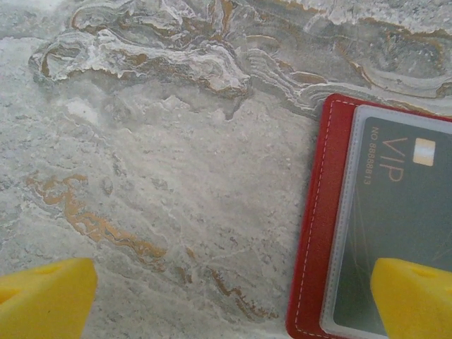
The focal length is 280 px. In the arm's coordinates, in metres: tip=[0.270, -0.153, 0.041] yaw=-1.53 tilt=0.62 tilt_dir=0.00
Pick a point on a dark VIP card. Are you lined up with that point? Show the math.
Dark VIP card: pixel (399, 218)
Spot straight below the gripper: (231, 262)
Gap right in the picture ≈ 0.070 m
Gap up in the picture ≈ 0.018 m
Picture right, in the arm's axes = (cos(yaw), sin(yaw)) = (cos(-1.53), sin(-1.53)) = (0.041, -0.999)
Picture up, in the arm's axes = (-sin(yaw), cos(yaw)) = (0.999, 0.041)
Move = gap right × picture right + gap up × picture up = 0.070 × (0.041, -0.999) + 0.018 × (0.999, 0.041) = (0.021, -0.069) m
New position = tip + move = (0.270, -0.153) + (0.021, -0.069) = (0.291, -0.222) m
Length of the move = √(0.021² + (-0.069)²) = 0.072 m
Lined up (within 0.02 m)? 0.072 ≥ 0.02, so no
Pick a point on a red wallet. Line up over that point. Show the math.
Red wallet: pixel (323, 193)
Spot straight below the gripper: (231, 262)
Gap right in the picture ≈ 0.039 m
Gap up in the picture ≈ 0.028 m
Picture right, in the arm's axes = (cos(yaw), sin(yaw)) = (cos(-1.53), sin(-1.53)) = (0.041, -0.999)
Picture up, in the arm's axes = (-sin(yaw), cos(yaw)) = (0.999, 0.041)
Move = gap right × picture right + gap up × picture up = 0.039 × (0.041, -0.999) + 0.028 × (0.999, 0.041) = (0.030, -0.038) m
New position = tip + move = (0.270, -0.153) + (0.030, -0.038) = (0.300, -0.191) m
Length of the move = √(0.030² + (-0.038)²) = 0.048 m
Lined up before moving (within 0.02 m)? 0.048 ≥ 0.02, so no
